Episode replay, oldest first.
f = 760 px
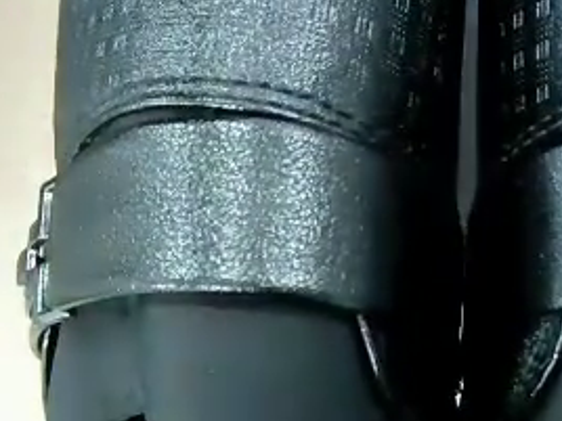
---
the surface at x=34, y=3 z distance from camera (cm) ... 36.9
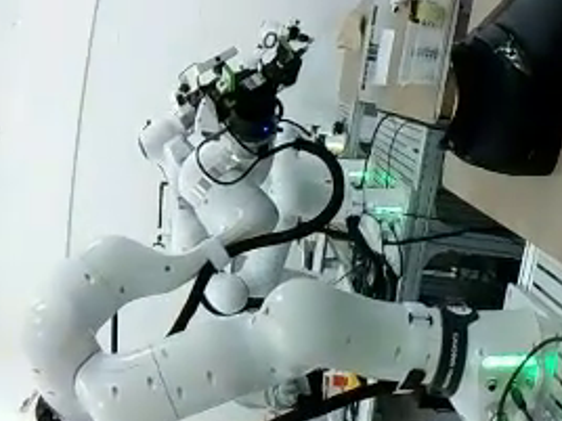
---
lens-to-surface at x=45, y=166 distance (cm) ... 471.8
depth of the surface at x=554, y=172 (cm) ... 71.4
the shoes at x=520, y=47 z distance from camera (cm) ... 68.9
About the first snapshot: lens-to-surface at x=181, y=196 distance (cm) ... 9.3
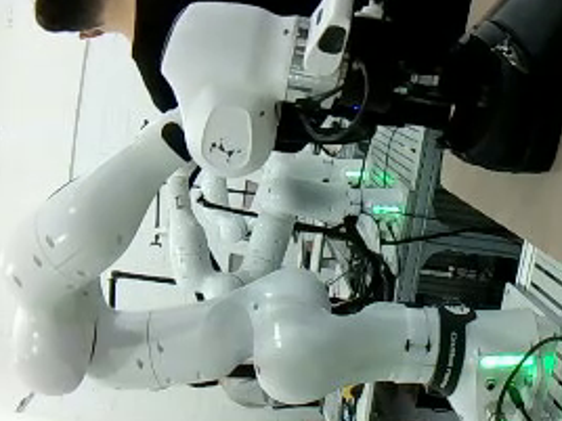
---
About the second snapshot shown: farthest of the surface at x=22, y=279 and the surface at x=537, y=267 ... surface at x=22, y=279
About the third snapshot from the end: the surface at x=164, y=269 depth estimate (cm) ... 9.1
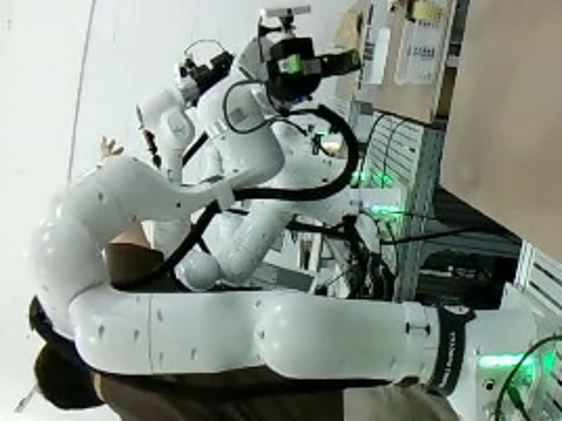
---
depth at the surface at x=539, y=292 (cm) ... 101.9
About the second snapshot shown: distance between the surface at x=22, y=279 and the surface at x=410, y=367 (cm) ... 420.0
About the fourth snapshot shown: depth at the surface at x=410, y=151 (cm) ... 214.1
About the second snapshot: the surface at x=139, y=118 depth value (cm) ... 481.5
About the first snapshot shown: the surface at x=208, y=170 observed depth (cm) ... 9.3
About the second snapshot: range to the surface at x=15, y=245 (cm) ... 472.8
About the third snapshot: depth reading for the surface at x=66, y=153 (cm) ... 474.3
